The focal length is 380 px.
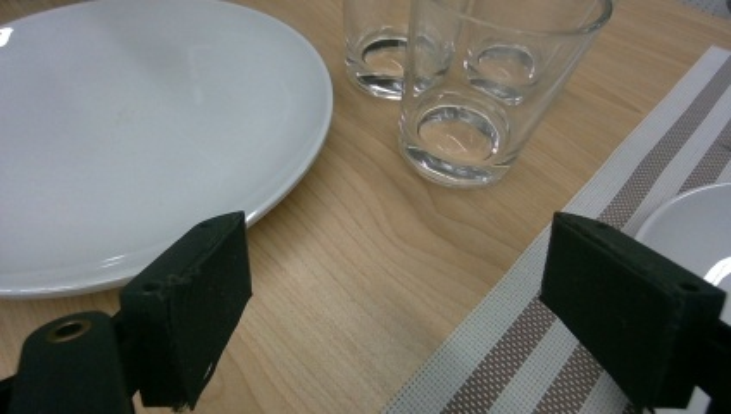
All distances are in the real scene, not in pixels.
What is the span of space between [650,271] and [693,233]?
14.3cm

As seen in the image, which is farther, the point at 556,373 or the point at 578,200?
the point at 578,200

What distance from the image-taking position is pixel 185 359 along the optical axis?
6.3 centimetres

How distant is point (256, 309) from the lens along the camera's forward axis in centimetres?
14.7

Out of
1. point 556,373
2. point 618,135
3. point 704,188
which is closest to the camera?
point 556,373

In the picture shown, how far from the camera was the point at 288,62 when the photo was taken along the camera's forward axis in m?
0.21

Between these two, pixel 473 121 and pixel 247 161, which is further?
pixel 247 161

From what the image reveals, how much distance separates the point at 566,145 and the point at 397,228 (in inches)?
4.60

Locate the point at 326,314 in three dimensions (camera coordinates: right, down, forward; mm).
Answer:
(-15, 43, 147)

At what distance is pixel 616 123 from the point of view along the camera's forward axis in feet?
0.75

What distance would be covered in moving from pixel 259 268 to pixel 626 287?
0.13 m

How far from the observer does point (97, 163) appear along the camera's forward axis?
0.593 ft

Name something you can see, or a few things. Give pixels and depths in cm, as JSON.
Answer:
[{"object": "striped placemat", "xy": [516, 340], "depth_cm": 14.5}, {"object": "white plate", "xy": [130, 137], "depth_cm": 19.2}]

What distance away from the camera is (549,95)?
5.69 inches

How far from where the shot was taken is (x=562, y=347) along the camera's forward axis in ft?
0.47

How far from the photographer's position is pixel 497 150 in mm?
170

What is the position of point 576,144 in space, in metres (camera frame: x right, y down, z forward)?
(0.122, -0.036, 0.214)

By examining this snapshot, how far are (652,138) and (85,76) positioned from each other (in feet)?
1.09
